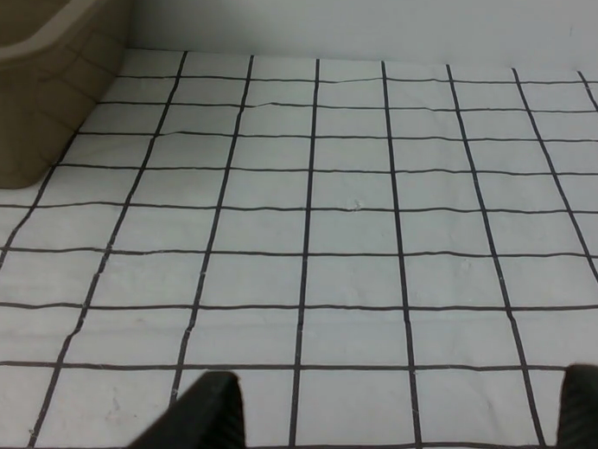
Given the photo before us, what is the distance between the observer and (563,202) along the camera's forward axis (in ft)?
1.392

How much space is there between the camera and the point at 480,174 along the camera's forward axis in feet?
1.468

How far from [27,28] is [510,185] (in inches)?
13.91

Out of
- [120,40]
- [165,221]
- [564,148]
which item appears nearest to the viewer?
[165,221]

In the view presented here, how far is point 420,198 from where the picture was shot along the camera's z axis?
427 mm

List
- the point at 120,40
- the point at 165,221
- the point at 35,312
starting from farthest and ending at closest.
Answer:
1. the point at 120,40
2. the point at 165,221
3. the point at 35,312

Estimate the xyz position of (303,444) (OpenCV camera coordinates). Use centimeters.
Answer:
(0.2, 8.2, 29.4)

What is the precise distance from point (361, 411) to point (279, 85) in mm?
295

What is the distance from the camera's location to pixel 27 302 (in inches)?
14.31

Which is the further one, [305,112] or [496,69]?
[496,69]

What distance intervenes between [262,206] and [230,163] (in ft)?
0.162

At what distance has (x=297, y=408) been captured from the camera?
0.308 meters

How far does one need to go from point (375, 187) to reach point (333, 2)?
0.181 metres

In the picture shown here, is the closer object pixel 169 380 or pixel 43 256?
pixel 169 380

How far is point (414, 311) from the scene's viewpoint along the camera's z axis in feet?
1.154

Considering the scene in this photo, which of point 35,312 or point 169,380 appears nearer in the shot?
point 169,380

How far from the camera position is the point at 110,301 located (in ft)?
1.192

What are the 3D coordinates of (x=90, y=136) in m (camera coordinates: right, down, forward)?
(-0.124, -0.053, 0.487)

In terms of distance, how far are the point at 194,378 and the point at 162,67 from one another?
30.4 centimetres

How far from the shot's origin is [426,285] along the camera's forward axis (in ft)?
1.203

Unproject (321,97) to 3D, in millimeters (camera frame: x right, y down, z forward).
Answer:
(15, -86, 529)

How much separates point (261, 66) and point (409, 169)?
0.557 ft

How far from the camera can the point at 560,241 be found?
0.394m
